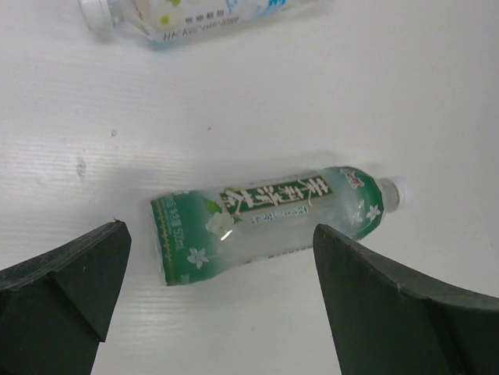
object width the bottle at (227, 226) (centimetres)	5.4
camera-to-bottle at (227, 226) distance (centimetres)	22.0
